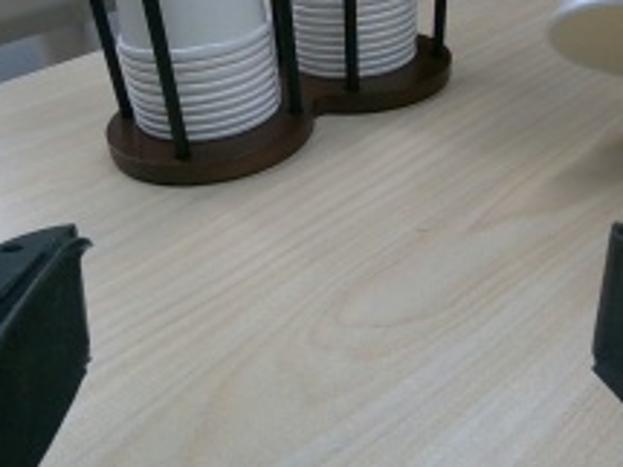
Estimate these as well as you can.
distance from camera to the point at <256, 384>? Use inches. 7.4
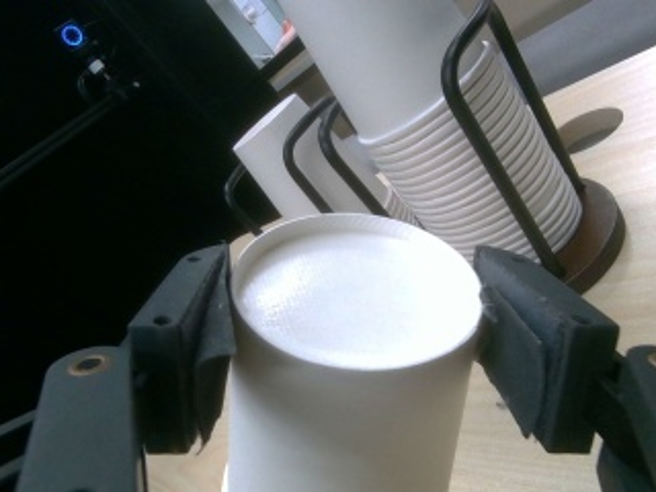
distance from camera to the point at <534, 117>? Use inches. 8.7
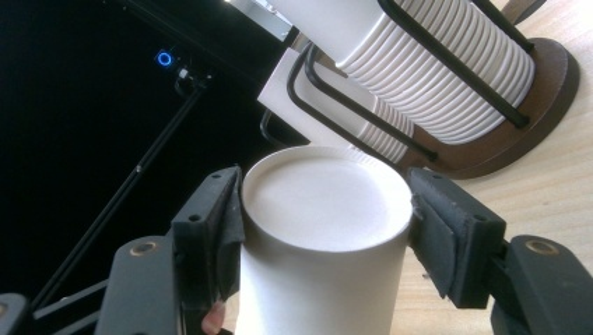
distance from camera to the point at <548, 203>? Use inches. 5.8
